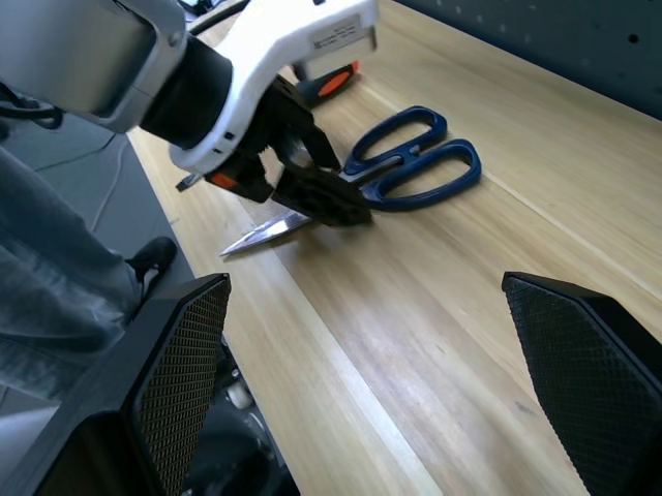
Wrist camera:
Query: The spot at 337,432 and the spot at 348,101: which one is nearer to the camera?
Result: the spot at 337,432
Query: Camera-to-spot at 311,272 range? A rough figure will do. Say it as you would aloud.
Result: two hundred sixty-one millimetres
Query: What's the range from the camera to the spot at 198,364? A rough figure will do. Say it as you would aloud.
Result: seventy-nine millimetres
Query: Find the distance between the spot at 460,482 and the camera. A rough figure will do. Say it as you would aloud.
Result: one hundred eighty millimetres
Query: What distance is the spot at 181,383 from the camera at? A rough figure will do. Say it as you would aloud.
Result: seventy-one millimetres
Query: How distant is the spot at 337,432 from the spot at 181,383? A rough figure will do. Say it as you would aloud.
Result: one hundred fifty-five millimetres
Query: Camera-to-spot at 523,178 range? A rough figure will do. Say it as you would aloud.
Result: two hundred sixty millimetres
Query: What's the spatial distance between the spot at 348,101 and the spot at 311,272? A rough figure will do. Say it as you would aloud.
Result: one hundred sixty-three millimetres
